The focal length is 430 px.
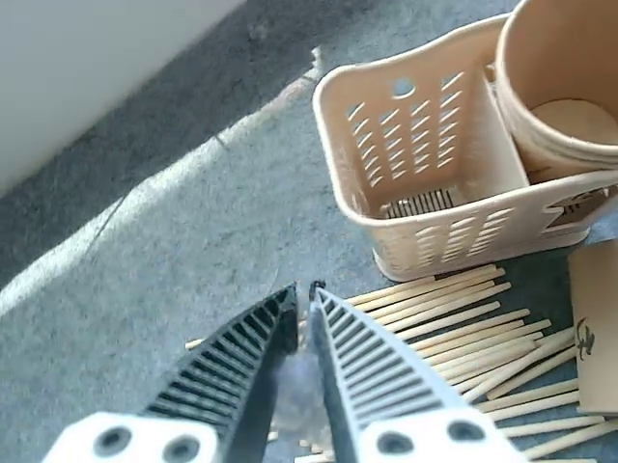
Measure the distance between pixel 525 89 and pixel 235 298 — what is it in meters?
0.238

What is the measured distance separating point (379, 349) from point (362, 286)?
213 millimetres

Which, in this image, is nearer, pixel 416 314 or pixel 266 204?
pixel 416 314

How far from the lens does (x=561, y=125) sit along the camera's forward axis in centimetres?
21.7

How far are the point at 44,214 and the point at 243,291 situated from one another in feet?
0.708

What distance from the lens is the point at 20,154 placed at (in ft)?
1.327

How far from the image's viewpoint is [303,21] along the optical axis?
15.36 inches

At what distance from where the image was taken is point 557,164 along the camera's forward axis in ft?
0.530

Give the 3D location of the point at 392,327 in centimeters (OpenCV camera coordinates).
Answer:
(5.7, 6.6, 29.7)

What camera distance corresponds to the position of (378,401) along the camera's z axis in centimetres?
8.7

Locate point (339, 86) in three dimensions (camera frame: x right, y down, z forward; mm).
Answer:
(13, -63, 189)

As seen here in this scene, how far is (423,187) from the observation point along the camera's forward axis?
309 mm

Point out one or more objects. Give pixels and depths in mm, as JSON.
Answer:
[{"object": "chopsticks", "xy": [454, 318], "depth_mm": 291}, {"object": "basket", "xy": [425, 203], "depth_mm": 313}]

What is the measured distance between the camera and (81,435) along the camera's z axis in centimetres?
7.4

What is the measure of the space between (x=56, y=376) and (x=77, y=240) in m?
0.115

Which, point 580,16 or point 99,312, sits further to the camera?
point 99,312

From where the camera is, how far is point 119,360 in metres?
0.346
